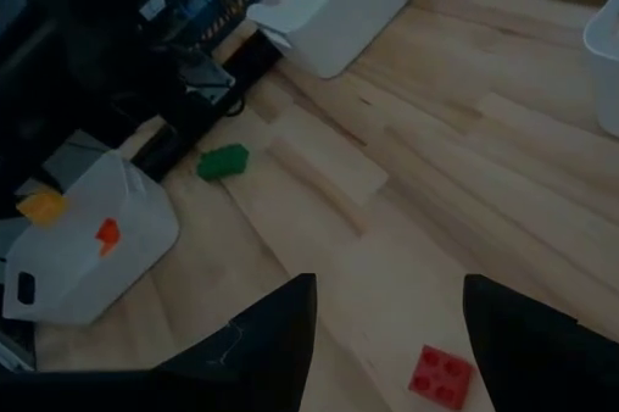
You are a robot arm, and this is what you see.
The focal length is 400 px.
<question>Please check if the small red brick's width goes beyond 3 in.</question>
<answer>No</answer>
